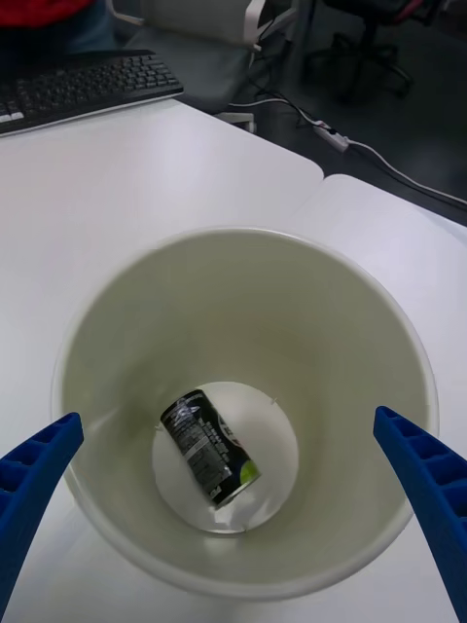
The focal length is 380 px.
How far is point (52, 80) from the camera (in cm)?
69.4
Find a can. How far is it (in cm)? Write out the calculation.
Location: (214, 458)
Edges: (175, 402), (239, 492)
Span in pixels = sqrt((239 - 175)**2 + (492 - 402)**2) = 110 px
Actual span ~ 10.2 cm
Distance = focal length * actual span / span in pixels = 380 * 10.2 / 110 = 35.2 cm
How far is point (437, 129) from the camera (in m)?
2.08
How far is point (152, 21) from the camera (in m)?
1.61
